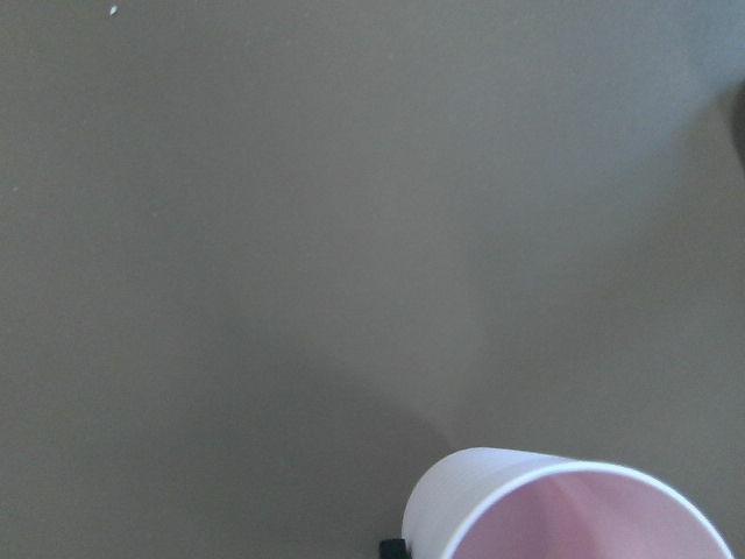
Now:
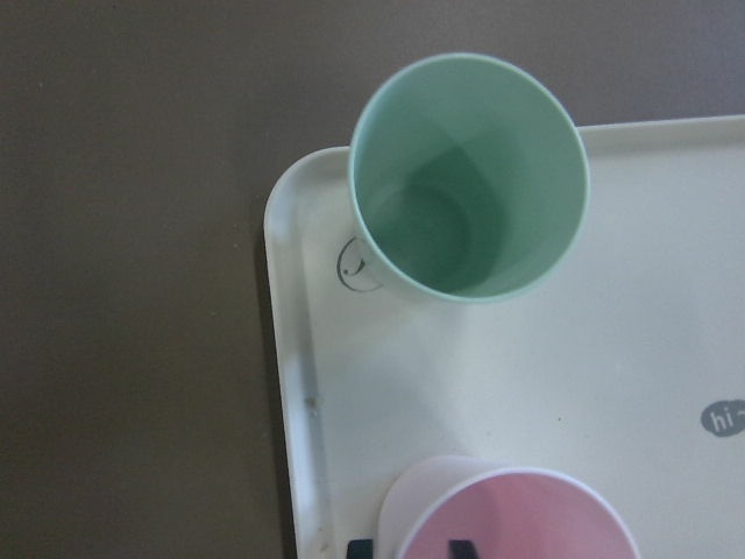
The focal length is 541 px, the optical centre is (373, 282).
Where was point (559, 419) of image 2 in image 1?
out of view
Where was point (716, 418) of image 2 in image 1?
out of view
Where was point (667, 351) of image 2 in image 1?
out of view
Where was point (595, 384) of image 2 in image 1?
out of view
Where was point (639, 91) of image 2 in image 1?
out of view
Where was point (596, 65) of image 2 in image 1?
out of view
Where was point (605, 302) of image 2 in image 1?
out of view
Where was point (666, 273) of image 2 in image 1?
out of view
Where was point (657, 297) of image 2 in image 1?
out of view
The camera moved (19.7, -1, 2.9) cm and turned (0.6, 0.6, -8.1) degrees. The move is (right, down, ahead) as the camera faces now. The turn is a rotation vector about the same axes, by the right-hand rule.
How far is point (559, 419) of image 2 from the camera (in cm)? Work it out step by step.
Match in image 1: out of view, so can't triangulate
Estimated depth ≈ 24.3 cm
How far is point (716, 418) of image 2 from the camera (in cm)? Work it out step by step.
Match in image 1: out of view, so can't triangulate
Estimated depth ≈ 25.2 cm
